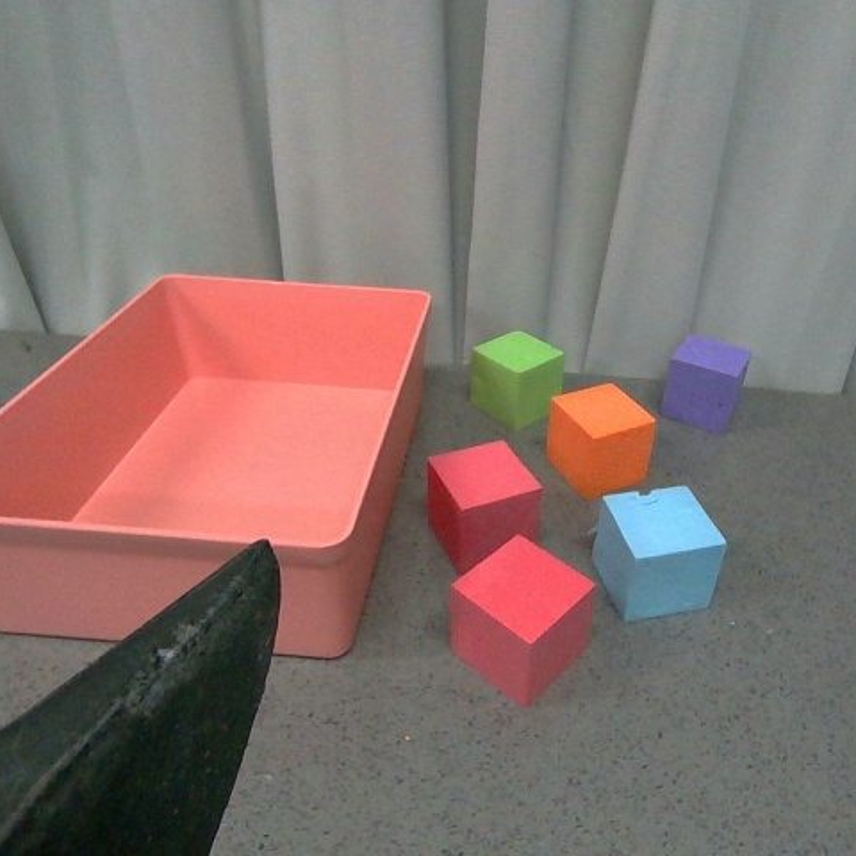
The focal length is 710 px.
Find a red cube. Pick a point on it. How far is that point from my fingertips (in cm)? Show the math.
Where the fingertips would meet: at (577, 567), depth ≈ 10.2 cm
Red cube: at (519, 605), depth ≈ 38.8 cm
Forward = object depth − fingertip depth = 38.8 − 10.2 = 28.6 cm
Right of the fingertips ≈ -0.2 cm
Down from the fingertips ≈ 7.3 cm
Distance = √(forward² + right² + down²) = √(28.6² + (-0.2)² + 7.3²) = 29.5 cm
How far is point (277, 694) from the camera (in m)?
0.401
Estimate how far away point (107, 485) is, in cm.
54.3
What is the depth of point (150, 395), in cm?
60.9
